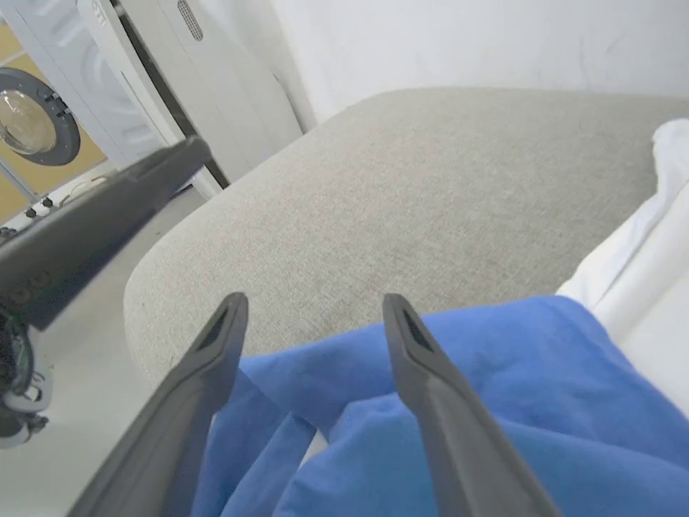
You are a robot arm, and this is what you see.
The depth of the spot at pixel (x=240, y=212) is 37.1 centimetres.
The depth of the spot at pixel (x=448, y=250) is 23.0 centimetres.
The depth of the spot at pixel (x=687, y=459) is 12.5 centimetres.
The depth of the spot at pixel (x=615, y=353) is 15.6 centimetres.
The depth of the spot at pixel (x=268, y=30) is 94.1 centimetres.
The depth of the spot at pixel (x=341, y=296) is 23.2 centimetres.
